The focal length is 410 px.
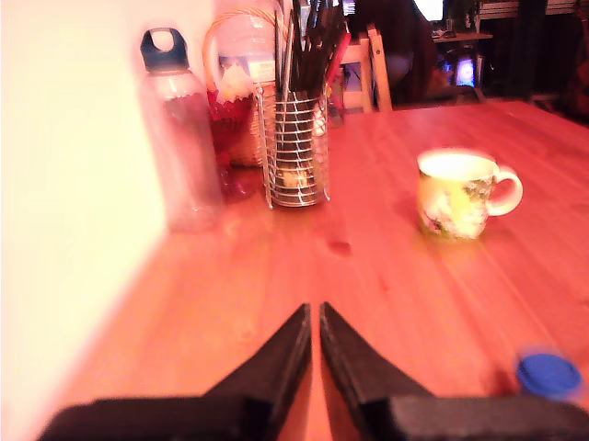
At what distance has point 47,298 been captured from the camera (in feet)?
1.03

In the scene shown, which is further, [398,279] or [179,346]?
[398,279]

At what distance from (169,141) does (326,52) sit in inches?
8.17

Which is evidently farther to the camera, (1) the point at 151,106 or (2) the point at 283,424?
(1) the point at 151,106

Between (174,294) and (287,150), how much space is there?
0.740 ft

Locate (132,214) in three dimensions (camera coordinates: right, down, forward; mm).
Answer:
(-174, -10, 441)

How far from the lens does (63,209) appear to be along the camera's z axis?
33.8 centimetres

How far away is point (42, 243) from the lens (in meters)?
0.31

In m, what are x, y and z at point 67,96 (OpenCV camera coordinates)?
(-0.191, -0.106, 0.348)

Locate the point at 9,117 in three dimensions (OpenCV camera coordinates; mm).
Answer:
(-199, -74, 287)

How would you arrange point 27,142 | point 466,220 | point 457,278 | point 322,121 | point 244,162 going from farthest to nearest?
point 244,162
point 322,121
point 466,220
point 457,278
point 27,142

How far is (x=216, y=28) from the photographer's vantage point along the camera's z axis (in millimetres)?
640

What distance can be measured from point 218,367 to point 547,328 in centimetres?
24.4

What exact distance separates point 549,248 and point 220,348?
319 mm

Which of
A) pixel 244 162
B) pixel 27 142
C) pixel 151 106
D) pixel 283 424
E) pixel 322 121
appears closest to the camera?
pixel 283 424

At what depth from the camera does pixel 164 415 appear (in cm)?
5.5

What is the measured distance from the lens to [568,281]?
1.166 ft

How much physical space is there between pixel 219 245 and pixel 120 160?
133 millimetres

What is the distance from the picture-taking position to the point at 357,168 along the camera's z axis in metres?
0.61

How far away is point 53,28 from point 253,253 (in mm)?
259

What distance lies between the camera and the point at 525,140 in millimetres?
661

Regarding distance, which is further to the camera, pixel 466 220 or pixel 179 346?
pixel 466 220

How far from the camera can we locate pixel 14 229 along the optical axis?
288 millimetres
